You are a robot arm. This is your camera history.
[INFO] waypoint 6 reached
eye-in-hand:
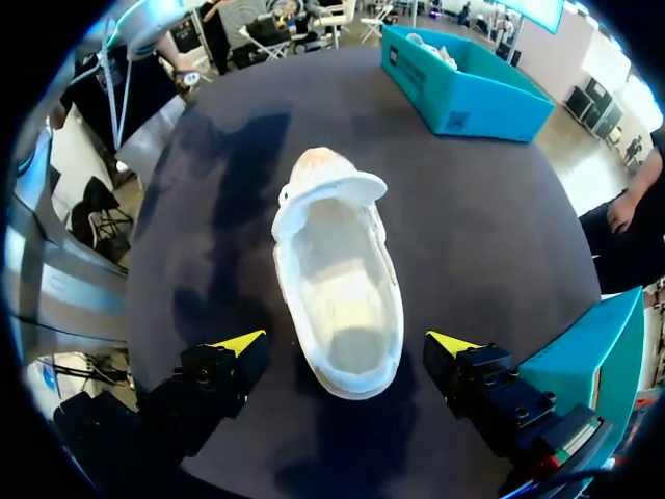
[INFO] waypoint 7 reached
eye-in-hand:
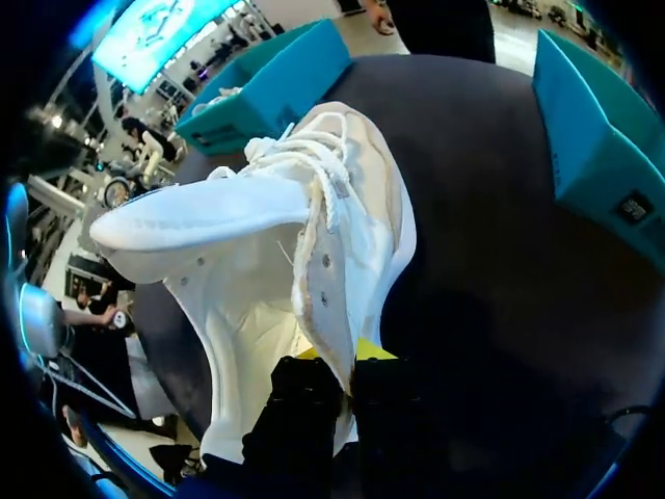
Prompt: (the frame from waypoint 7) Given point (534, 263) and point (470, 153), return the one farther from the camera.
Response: Of point (534, 263) and point (470, 153), the one farther from the camera is point (470, 153).

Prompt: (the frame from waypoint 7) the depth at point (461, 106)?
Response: The estimated depth of point (461, 106) from the camera is 0.242 meters.

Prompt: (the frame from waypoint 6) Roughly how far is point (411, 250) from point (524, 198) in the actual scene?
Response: A straight line from point (411, 250) to point (524, 198) would be 0.261 meters long.

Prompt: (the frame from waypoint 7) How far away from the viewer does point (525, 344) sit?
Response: Along the camera's viewing axis, point (525, 344) is 0.153 meters out.

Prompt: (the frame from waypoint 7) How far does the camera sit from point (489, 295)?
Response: Along the camera's viewing axis, point (489, 295) is 0.182 meters out.

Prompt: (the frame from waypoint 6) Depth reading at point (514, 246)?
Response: The picture puts point (514, 246) at a depth of 0.264 meters.

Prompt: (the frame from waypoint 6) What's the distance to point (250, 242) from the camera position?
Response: The distance from the camera to point (250, 242) is 0.280 meters.

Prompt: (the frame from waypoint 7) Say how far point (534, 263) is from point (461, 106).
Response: The vector from point (534, 263) to point (461, 106) has a length of 0.248 meters.

